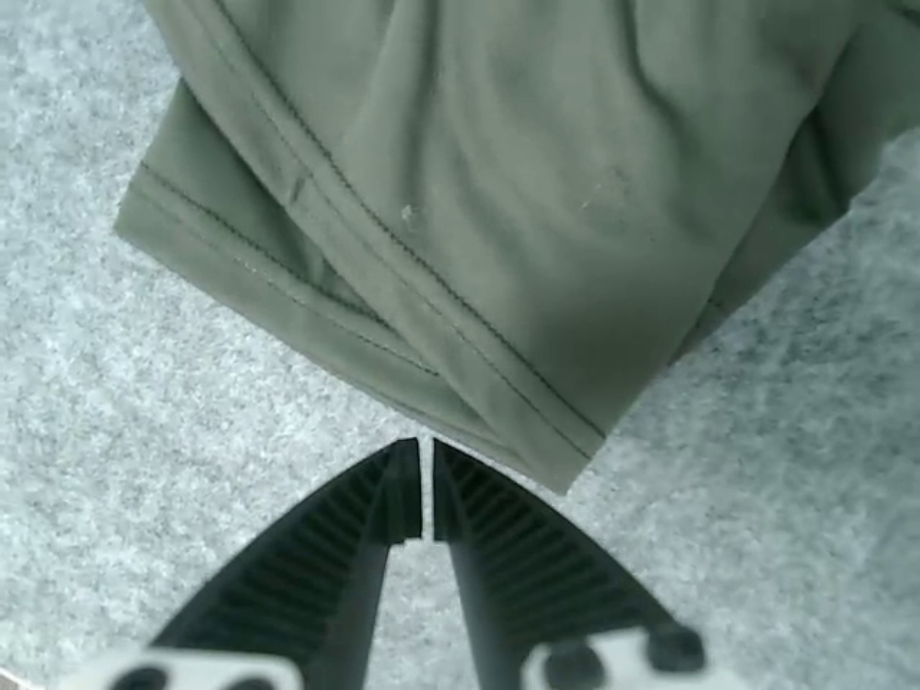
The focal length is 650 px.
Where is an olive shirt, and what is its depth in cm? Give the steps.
Position in the image: (503, 189)
Endpoints: (137, 246), (802, 246)
Apparent size = 802 - 137 = 665 px
Physical size ~ 16.4 cm
Distance from the camera = focal length * physical size / apparent size = 650 * 16.4 / 665 = 16.0 cm
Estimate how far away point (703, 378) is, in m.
0.166
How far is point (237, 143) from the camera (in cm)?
16.5
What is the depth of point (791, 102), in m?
0.142
